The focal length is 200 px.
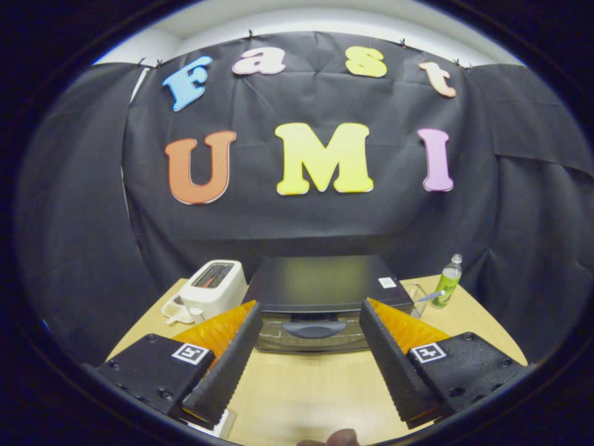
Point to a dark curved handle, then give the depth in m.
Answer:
[315, 329], 0.291 m

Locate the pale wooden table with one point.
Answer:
(312, 384)

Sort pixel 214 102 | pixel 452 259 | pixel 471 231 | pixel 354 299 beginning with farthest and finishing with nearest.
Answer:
pixel 471 231
pixel 214 102
pixel 452 259
pixel 354 299

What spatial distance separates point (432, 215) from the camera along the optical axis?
2.323ft

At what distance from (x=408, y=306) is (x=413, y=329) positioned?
10.29 inches

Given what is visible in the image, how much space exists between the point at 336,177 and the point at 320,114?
296 millimetres

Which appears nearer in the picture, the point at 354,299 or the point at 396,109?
the point at 354,299

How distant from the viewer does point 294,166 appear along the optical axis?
676 millimetres

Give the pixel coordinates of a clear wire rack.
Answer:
[417, 296]

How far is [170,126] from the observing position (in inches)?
23.58

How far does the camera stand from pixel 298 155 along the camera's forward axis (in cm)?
67.0

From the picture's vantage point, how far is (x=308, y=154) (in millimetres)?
671

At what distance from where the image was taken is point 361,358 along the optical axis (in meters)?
0.33

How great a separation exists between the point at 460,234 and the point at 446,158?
0.43 m

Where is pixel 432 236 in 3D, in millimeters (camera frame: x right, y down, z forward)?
(595, 65, 727)

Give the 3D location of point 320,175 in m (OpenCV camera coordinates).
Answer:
(0.082, -0.192, 0.684)

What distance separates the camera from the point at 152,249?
68.8 cm

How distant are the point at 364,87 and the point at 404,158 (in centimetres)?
40.2

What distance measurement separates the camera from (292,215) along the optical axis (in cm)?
69.9

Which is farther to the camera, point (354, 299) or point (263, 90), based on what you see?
point (263, 90)

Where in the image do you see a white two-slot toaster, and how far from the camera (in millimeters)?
[215, 286], 425 millimeters
